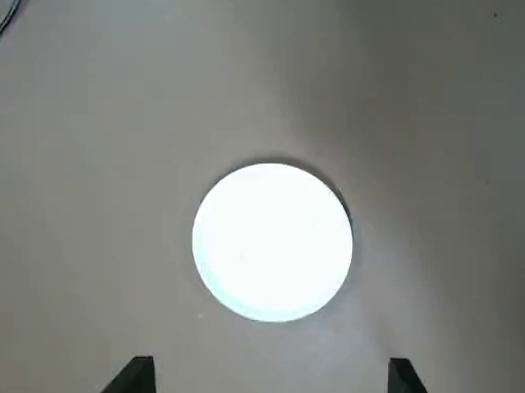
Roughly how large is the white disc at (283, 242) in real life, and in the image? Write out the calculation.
Real span ≈ 18.7 cm
Opposite edges: (193, 242), (352, 242)
Apparent span = 352 - 193 = 159 px
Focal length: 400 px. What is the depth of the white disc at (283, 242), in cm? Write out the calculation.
Distance = focal length * real span / apparent span = 400 * 18.7 / 159 = 47.0 cm
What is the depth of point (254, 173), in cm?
45.3
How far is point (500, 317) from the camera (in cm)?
46.7
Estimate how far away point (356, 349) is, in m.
0.491
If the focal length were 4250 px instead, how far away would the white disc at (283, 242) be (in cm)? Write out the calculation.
Distance = focal length * real span / apparent span = 4250 * 18.7 / 159 = 499.8 cm
